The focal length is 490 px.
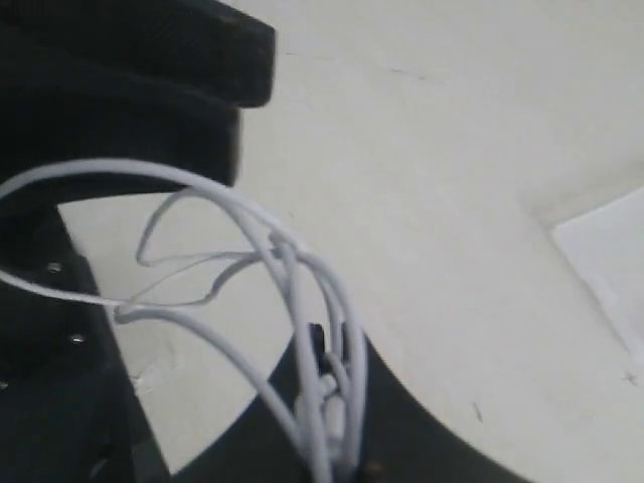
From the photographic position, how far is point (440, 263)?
0.405m

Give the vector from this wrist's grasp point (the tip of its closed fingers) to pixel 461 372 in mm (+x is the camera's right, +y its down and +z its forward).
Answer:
(104, 79, 253)

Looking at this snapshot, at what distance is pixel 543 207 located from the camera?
405 millimetres

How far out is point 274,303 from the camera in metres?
0.422

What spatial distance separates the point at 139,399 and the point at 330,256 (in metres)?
0.199

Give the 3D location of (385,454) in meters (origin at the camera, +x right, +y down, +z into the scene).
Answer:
(0.009, 0.031, 0.066)

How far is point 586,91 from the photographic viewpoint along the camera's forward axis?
433 millimetres

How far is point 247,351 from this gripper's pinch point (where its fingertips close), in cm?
30.7

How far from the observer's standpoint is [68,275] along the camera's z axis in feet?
1.421

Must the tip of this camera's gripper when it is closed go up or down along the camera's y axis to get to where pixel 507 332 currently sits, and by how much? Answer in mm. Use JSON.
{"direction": "down", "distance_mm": 50}

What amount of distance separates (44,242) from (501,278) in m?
0.408

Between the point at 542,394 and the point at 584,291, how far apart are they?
0.084 meters

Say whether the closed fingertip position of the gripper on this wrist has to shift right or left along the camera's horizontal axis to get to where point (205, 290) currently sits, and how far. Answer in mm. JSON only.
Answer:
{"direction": "left", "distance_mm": 103}

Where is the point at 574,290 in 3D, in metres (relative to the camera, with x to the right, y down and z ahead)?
(0.192, 0.052, 0.378)

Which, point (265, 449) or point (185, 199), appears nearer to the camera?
point (265, 449)

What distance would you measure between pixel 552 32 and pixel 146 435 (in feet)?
1.678

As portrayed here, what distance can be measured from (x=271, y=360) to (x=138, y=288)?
144 mm

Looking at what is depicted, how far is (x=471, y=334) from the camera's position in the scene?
382mm

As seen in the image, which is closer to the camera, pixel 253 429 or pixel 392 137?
pixel 253 429

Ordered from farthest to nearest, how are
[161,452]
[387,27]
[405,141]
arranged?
[387,27] > [405,141] > [161,452]

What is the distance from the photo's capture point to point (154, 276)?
45.4 cm

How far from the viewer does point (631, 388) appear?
34.8 cm

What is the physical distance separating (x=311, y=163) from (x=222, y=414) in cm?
22.9

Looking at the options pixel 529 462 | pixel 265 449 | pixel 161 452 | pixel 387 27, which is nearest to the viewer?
pixel 265 449

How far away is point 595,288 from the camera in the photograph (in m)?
0.374

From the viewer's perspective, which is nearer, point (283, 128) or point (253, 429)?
point (253, 429)

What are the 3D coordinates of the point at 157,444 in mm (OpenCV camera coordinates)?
(-131, 179, 403)
